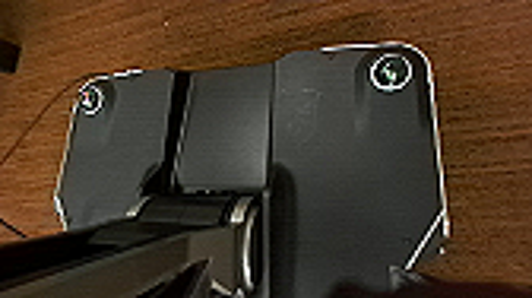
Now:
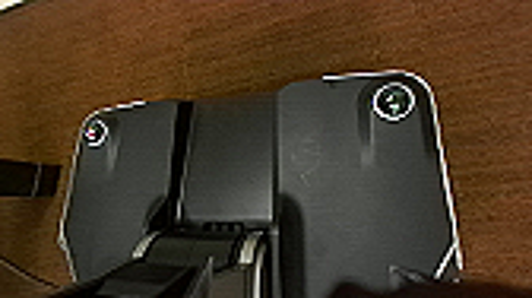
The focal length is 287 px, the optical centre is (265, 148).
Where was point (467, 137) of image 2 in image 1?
[462, 117]
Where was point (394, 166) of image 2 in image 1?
[387, 134]
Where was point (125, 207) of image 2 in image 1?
[120, 173]
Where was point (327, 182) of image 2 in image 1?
[321, 149]
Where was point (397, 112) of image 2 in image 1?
[393, 83]
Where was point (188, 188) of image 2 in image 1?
[182, 159]
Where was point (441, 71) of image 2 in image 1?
[440, 50]
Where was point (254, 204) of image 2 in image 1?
[248, 172]
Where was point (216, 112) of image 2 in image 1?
[213, 83]
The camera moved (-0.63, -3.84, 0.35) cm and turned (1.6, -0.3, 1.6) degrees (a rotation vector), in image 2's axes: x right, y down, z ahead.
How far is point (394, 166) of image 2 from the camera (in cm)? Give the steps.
Same point in image 1: (387, 134)
Lens distortion: small
With the camera's turn undone = (387, 134) rotated by (-1.6, 0.3, -1.6) degrees = (388, 139)
Disparity in y = 139 − 166 = -27 px
Pixels from centre = 139 − 148 = -9 px
Depth = (focal length × move down − pixels from centre × move ahead) / disparity = (287 × (-3.84) − (-9) × 0.35) / (-27) = (-1102.08 − (-3.15)) / (-27) = -1098.93 / (-27) = 40.7 cm
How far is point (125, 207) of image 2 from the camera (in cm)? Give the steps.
Same point in image 1: (120, 173)
Lens distortion: small
With the camera's turn undone = (120, 173) rotated by (-1.6, 0.3, -1.6) degrees = (122, 185)
Disparity in y = 185 − 207 = -22 px
Pixels from centre = 185 − 148 = 37 px
Depth = (focal length × move down − pixels from centre × move ahead) / disparity = (287 × (-3.84) − 37 × 0.35) / (-22) = (-1102.08 − 12.95) / (-22) = -1115.03 / (-22) = 50.7 cm
